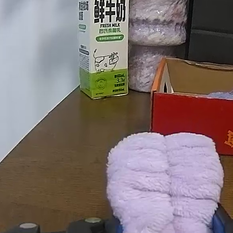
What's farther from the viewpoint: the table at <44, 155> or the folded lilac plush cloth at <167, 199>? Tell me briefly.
The table is the more distant one.
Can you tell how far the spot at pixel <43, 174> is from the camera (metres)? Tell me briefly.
I'd estimate 0.306 meters.
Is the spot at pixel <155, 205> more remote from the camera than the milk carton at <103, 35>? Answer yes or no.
no
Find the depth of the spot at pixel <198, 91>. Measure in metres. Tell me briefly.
Close to 0.536 meters.
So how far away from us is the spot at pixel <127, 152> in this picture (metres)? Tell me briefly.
It's roughly 0.143 meters from the lens.
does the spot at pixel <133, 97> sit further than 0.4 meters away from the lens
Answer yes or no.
yes
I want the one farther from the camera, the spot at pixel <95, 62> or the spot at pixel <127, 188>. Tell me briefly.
It's the spot at pixel <95, 62>.
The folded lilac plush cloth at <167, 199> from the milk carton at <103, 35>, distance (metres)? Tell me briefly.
Somewhere around 0.415 meters.
